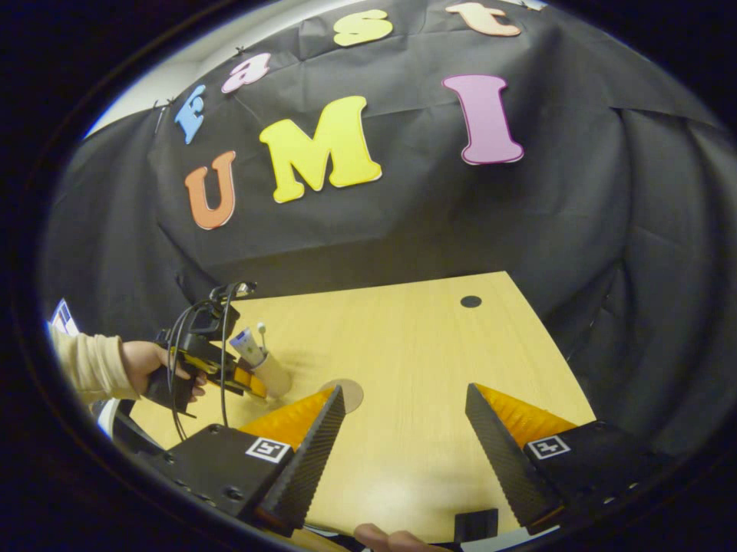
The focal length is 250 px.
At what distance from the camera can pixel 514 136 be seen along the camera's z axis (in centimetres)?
44.4

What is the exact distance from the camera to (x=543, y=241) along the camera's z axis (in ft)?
1.835

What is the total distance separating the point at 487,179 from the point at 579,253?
37.2 centimetres

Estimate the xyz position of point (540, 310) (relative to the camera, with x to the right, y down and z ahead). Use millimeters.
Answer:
(559, 126, 661)

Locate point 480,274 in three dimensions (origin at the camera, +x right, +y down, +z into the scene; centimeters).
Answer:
(32.5, -0.5, 67.2)

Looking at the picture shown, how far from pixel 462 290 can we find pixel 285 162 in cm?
69.2

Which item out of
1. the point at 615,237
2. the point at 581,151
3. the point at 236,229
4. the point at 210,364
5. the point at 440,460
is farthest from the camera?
the point at 236,229

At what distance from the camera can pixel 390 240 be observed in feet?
2.246

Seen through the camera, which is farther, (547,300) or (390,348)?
(547,300)

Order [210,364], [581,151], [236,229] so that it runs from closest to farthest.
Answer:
[210,364]
[581,151]
[236,229]

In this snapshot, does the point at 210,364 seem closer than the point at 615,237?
Yes

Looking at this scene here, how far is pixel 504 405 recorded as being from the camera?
0.097 metres

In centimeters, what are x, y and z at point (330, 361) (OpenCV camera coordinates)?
(-8.5, 20.3, 49.2)

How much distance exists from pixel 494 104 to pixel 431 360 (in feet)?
2.304

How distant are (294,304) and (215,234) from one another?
490 mm

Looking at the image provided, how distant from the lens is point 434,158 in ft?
1.776

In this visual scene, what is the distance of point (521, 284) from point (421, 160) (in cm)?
50.3

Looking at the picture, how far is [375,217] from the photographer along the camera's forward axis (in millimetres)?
668

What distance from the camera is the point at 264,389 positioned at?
14.72 inches

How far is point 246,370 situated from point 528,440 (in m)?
0.428

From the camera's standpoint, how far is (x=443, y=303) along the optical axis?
58.7cm

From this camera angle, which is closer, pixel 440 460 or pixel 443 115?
pixel 440 460

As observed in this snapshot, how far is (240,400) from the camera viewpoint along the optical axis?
418mm
